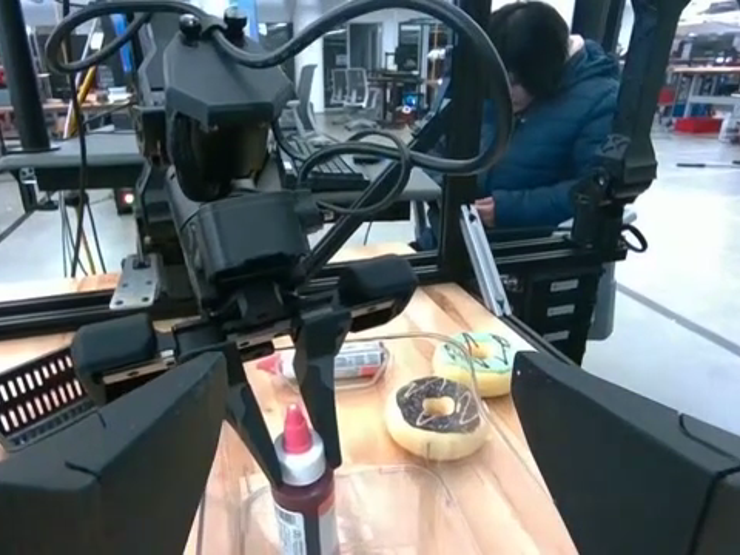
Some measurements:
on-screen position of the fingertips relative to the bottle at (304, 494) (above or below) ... above
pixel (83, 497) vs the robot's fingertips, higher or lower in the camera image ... lower
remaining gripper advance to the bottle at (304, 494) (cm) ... 10
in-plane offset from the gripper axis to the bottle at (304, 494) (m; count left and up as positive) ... (0.02, -0.13)
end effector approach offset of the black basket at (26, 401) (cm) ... 26
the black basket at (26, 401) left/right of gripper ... left
